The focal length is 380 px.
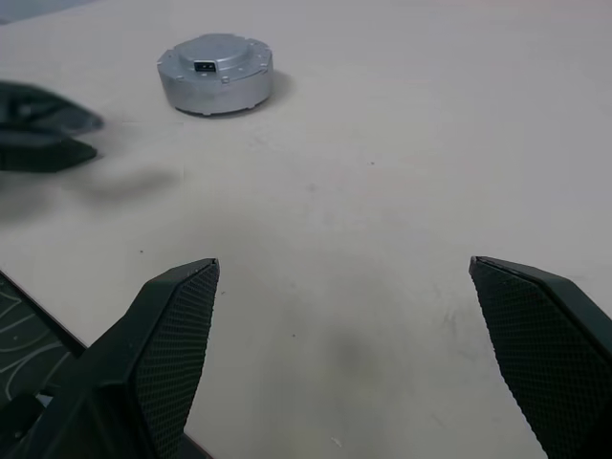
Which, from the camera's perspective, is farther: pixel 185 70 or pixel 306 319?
pixel 185 70

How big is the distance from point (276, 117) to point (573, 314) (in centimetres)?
25.8

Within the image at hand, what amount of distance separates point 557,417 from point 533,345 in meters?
0.013

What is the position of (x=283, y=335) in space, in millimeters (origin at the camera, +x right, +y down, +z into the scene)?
(-7, 44, 159)

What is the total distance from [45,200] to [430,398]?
23.9 cm

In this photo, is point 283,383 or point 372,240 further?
point 372,240

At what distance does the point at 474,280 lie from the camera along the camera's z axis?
100 mm

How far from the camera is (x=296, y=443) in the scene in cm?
12.4

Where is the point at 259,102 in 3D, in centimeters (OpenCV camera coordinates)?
(-3.4, -10.3, 30.5)

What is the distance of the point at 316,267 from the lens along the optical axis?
186mm

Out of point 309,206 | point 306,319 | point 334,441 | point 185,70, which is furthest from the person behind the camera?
point 185,70

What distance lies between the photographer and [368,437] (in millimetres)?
127

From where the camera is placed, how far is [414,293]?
17.2 cm

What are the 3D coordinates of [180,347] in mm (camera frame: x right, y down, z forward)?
(-23, 23, 73)

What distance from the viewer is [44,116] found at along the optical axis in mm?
200

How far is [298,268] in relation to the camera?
186 millimetres

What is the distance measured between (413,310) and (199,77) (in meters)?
0.228

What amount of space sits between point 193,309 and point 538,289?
0.071 meters

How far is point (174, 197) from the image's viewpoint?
0.749 feet

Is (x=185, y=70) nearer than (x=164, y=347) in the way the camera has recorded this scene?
No

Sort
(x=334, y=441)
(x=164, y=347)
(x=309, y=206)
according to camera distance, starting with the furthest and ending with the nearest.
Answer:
(x=309, y=206) > (x=334, y=441) > (x=164, y=347)

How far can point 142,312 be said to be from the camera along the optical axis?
6.8cm

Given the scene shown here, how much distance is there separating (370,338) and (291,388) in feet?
0.133
